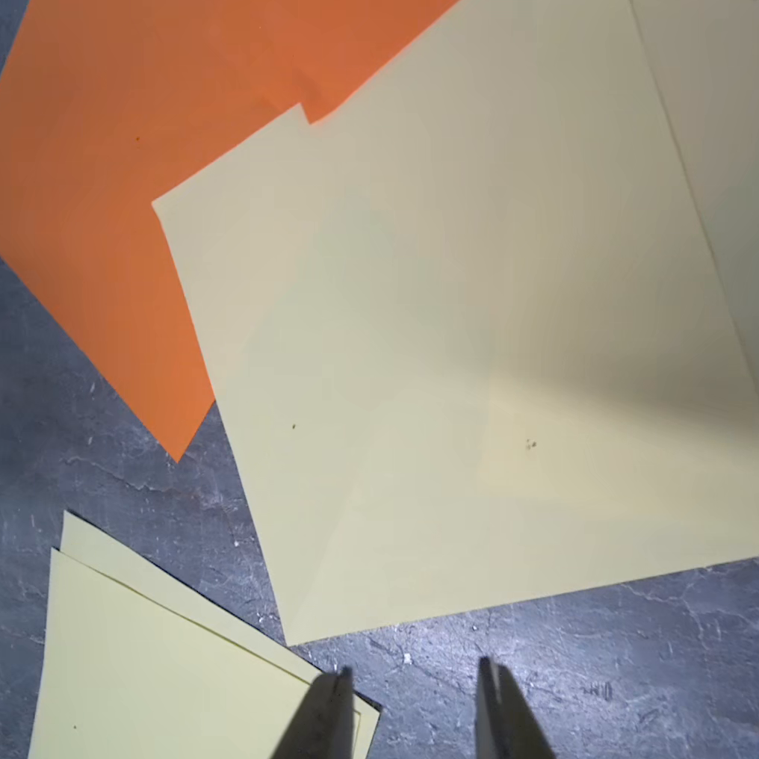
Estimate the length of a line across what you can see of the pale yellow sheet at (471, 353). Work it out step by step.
Actual span ≈ 18.4 cm
Opposite edges: (385, 68), (545, 594)
Span in the image = √((545 − 385)² + (594 − 68)²) = 550 px
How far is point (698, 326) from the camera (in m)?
0.152
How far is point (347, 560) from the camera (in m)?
0.205
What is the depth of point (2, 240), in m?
0.263
